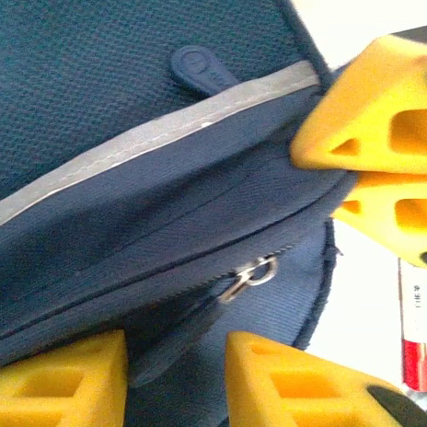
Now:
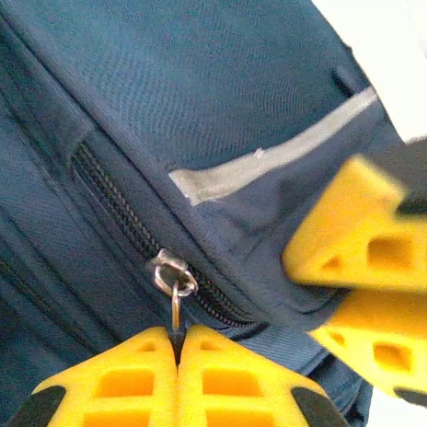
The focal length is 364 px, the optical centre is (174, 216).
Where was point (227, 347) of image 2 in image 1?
on the gripper
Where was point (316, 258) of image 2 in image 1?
moved
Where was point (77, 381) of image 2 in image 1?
on the gripper
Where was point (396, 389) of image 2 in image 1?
moved
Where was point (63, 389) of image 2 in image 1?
on the gripper
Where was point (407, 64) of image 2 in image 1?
out of view
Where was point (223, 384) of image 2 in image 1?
on the gripper
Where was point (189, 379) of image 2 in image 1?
on the gripper
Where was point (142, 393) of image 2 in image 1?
on the gripper
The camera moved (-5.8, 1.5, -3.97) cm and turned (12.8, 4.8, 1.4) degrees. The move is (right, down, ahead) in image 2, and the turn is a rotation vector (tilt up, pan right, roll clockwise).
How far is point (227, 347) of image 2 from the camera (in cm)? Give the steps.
In image 1: it moves with the camera, so can't triangulate
Depth ≈ 8.0 cm
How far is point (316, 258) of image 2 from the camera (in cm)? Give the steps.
In image 1: it moved, so can't triangulate
Depth ≈ 10.1 cm
